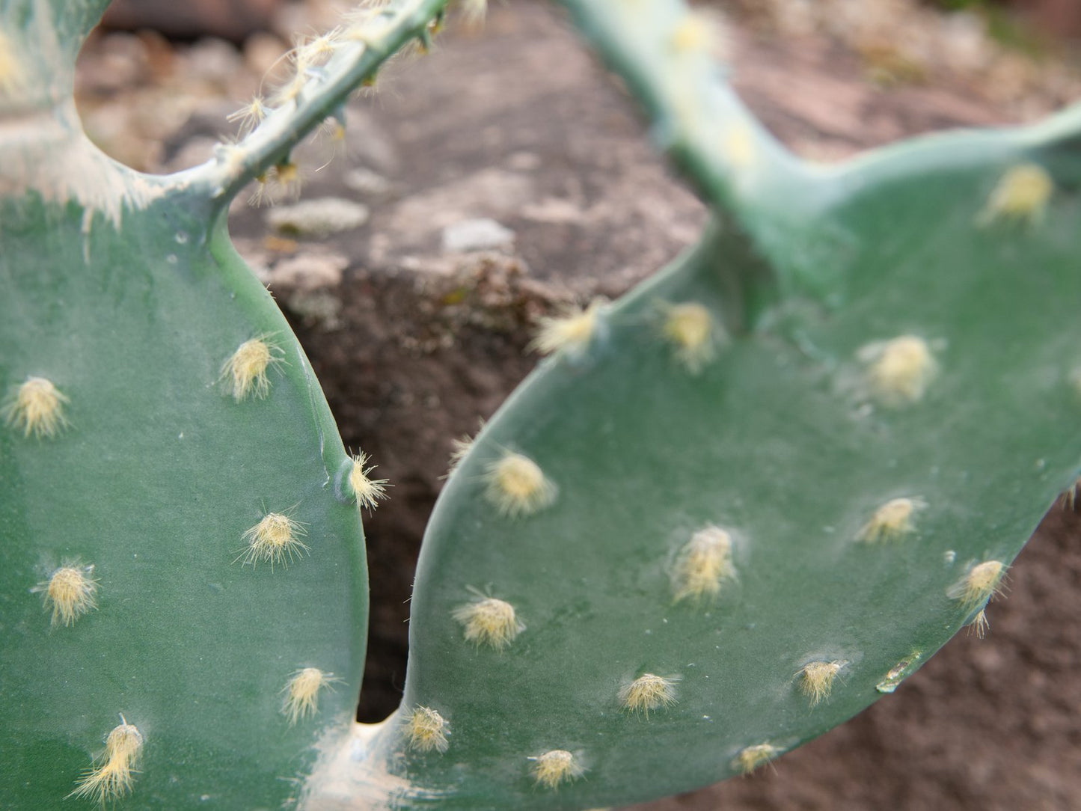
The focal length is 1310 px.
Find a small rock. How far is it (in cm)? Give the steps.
Pixel: (318, 216)
Edges: (267, 221), (366, 213)
Size in the image = √((366 - 267)² + (221 - 213)²) = 99 px
Actual size ≈ 2.3 cm
Depth = focal length × actual size / size in the image = 1310 × 2.3 / 99 = 30.4 cm
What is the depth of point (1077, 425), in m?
0.167
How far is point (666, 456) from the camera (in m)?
0.166
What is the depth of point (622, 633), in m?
0.185
